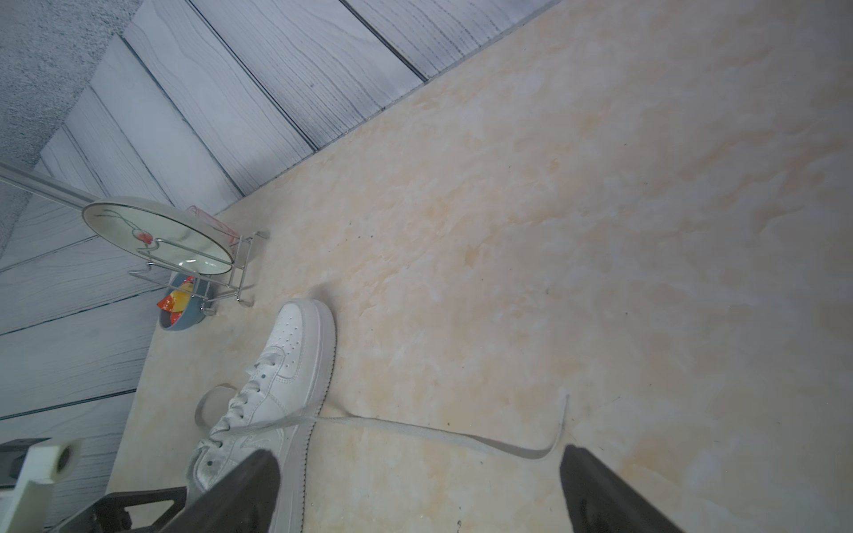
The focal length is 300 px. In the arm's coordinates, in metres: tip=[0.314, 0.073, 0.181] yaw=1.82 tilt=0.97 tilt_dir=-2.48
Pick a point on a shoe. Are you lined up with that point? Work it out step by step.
Shoe: at (285, 387)
Spot straight below the gripper: (534, 434)
Error right in the image ~ -0.230 m
Error up in the image ~ 0.038 m
Image right, in the arm's axes = (cos(yaw), sin(yaw)) = (cos(1.82), sin(1.82)) = (-0.247, 0.969)
Image up, in the arm's axes = (-sin(yaw), cos(yaw)) = (-0.969, -0.247)
Move = error right * image right + error up * image up = -0.230 * (-0.247, 0.969) + 0.038 * (-0.969, -0.247) = (0.020, -0.232) m
New position = tip + move = (0.314, 0.073) + (0.020, -0.232) = (0.334, -0.159) m
Distance to move = sqrt(0.020**2 + (-0.232)**2) = 0.233 m
Lined up (within 0.02 m)? 0.233 >= 0.02, so no
